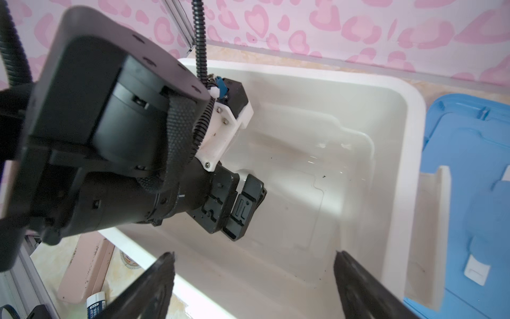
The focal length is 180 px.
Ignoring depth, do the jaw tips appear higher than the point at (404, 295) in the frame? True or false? True.
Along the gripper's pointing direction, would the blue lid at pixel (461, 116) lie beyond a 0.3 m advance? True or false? false
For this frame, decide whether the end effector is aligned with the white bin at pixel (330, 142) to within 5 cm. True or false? false
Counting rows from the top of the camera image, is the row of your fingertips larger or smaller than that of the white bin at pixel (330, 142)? The row number is larger for the fingertips.
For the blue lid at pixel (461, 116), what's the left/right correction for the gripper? Just about 13.6 in right.
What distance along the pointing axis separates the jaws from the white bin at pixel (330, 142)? Approximately 7.3 in.
